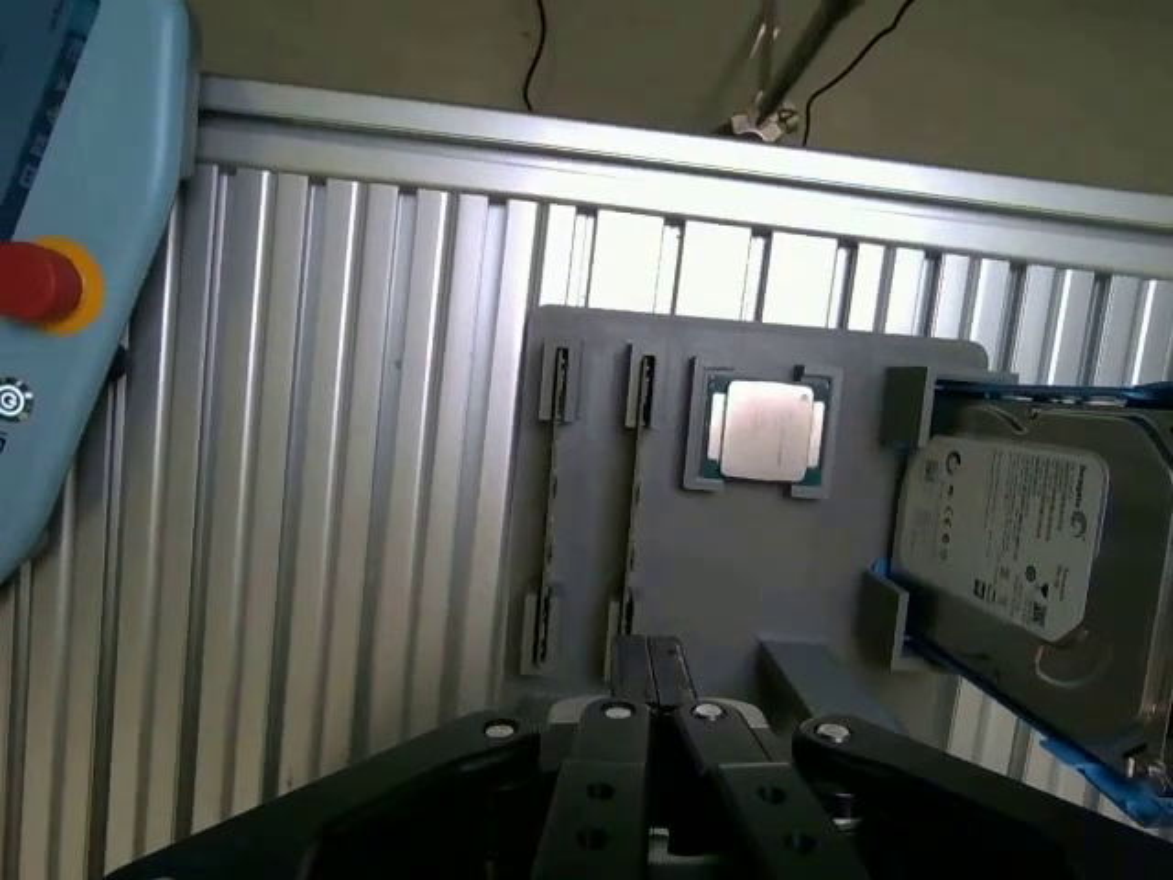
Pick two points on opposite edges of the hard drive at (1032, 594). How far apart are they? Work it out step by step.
Actual size ~ 10.4 cm
Edge pixels: (1032, 400), (1032, 719)
Size in the image = 719 - 400 = 319 px
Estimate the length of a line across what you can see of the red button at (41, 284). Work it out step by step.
Actual size ~ 2.7 cm
Edge pixels: (41, 246), (41, 321)
Size in the image = 321 - 246 = 75 px
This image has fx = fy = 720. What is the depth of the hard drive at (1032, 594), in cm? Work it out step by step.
Depth = focal length * actual size / size in the image = 720 * 10.4 / 319 = 23.5 cm
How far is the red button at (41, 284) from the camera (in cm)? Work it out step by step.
Depth = focal length * actual size / size in the image = 720 * 2.7 / 75 = 25.9 cm
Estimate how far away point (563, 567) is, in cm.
32.8
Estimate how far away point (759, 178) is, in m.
0.32
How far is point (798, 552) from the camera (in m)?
0.33
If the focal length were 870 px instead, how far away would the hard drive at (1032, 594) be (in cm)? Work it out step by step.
Depth = focal length * actual size / size in the image = 870 * 10.4 / 319 = 28.4 cm
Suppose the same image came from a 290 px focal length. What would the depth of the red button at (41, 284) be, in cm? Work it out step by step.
Depth = focal length * actual size / size in the image = 290 * 2.7 / 75 = 10.4 cm
